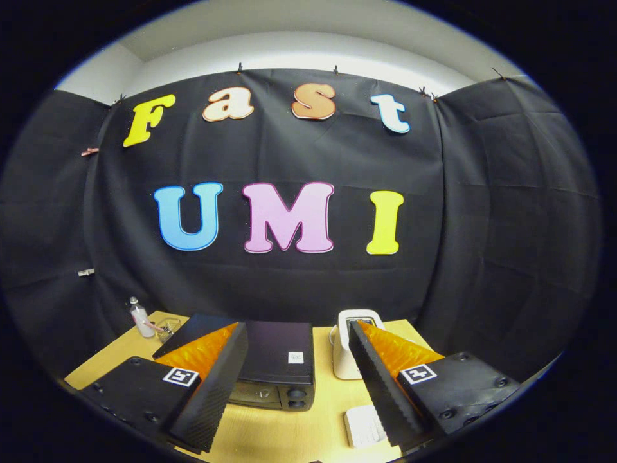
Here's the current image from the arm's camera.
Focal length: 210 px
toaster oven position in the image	(274, 367)
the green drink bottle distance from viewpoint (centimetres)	Can't see any green drink bottle.
